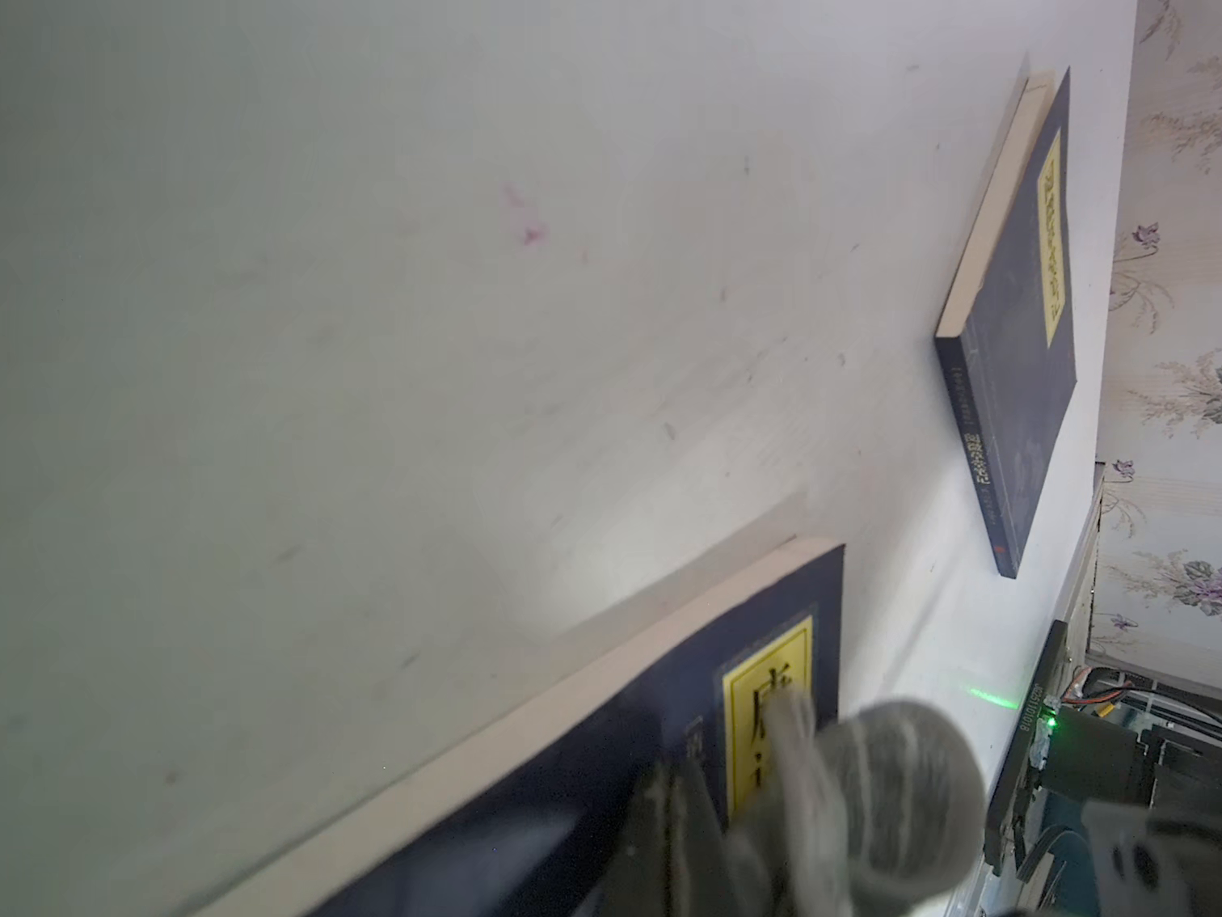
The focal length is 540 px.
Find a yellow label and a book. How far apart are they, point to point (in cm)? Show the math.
Yellow label: pixel (1048, 187), depth ≈ 22.4 cm
Book: pixel (1005, 321), depth ≈ 21.1 cm
Offset in the image plane ≈ 6.2 cm
Depth offset = 22.4 - 21.1 = 1.3 cm
Distance = sqrt(offset in the image plane^2 + depth offset^2) = sqrt(6.2^2 + 1.3^2) = 6.3 cm
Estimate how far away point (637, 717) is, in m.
0.087
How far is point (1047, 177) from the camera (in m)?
0.220
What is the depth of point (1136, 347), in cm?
56.5
